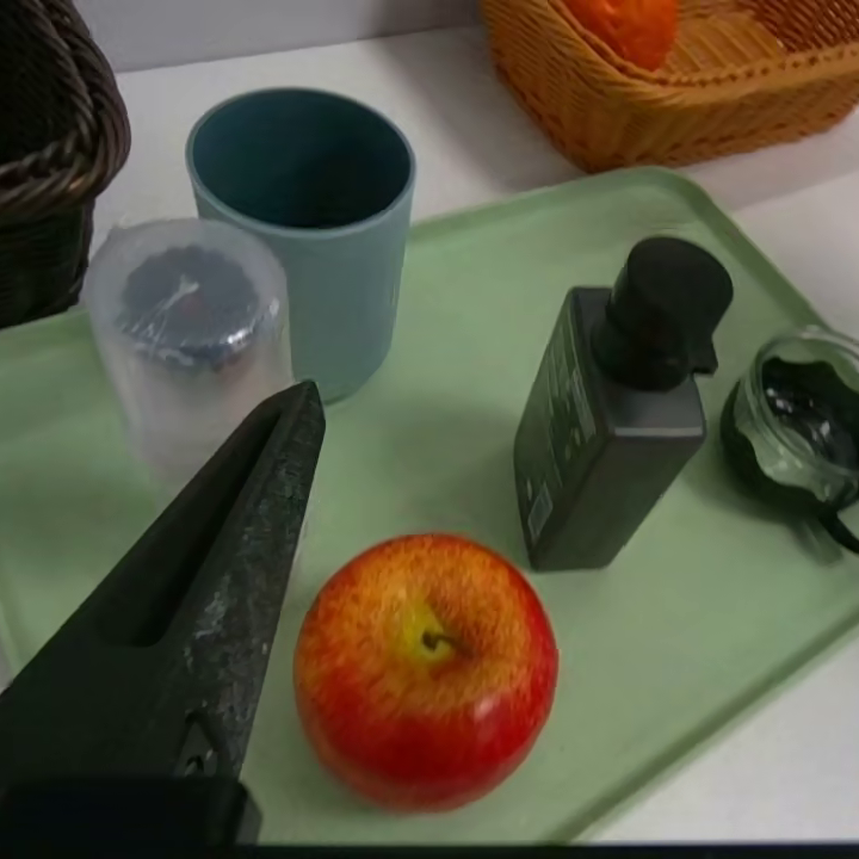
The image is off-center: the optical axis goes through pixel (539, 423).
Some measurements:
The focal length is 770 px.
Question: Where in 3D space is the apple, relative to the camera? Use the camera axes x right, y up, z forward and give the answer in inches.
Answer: (-1.2, -2.5, 8.4)

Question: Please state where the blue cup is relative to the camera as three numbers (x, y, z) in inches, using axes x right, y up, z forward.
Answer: (-3.5, 3.9, 11.2)

